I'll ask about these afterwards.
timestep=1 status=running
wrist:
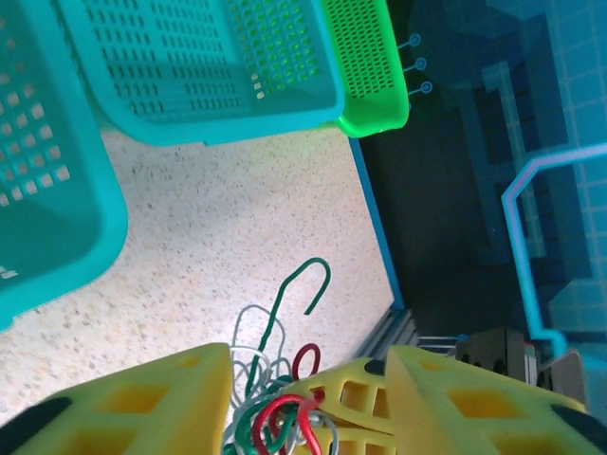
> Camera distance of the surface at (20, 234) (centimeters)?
19.3
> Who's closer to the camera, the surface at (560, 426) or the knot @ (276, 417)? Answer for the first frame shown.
surface at (560, 426)
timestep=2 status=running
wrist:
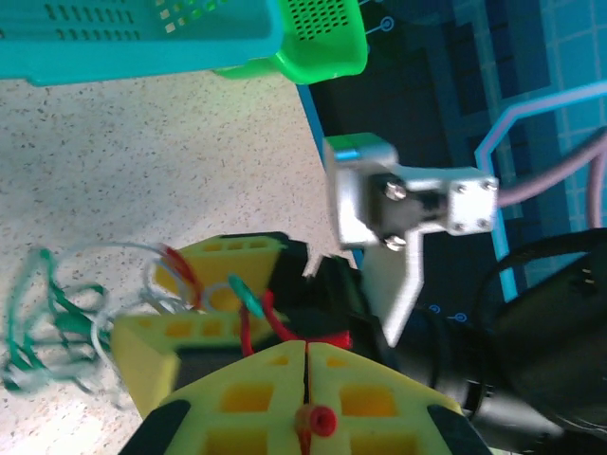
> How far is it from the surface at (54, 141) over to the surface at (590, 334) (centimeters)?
29.7
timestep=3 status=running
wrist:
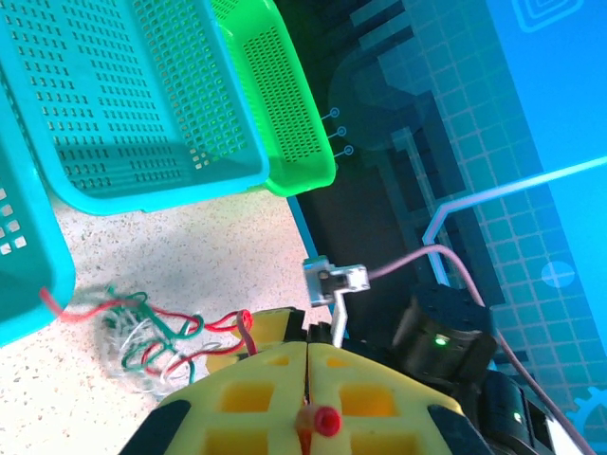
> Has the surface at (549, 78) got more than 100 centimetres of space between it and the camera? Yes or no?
No
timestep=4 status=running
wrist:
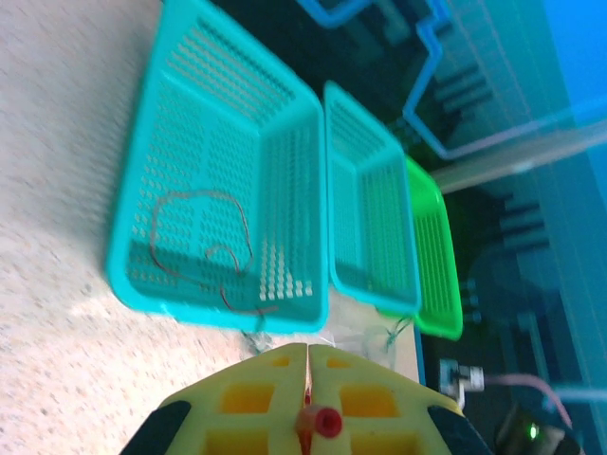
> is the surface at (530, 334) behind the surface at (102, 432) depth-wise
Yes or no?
Yes
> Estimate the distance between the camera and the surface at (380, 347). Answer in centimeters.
72.0
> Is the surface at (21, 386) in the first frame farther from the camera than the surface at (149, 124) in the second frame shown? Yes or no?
No
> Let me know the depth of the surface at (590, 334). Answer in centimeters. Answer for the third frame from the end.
12.2
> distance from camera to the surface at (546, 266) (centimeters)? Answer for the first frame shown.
56.5
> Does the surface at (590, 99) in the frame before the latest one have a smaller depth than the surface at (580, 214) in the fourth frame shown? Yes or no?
Yes
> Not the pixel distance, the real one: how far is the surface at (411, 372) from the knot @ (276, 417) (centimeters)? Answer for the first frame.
8.9
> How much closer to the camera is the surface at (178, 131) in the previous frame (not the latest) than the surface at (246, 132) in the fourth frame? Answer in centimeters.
8.6
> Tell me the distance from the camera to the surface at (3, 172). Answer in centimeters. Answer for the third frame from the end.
21.2
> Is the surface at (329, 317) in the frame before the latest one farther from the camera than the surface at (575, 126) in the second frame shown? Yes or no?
Yes
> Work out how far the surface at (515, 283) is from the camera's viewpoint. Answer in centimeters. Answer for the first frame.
59.7
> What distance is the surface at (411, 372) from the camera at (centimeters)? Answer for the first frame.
7.3
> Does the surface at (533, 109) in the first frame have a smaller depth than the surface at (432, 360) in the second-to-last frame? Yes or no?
No
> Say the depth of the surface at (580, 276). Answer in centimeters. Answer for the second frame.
13.1
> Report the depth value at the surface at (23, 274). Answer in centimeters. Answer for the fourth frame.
31.0
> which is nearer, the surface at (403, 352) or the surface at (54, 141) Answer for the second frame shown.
surface at (403, 352)
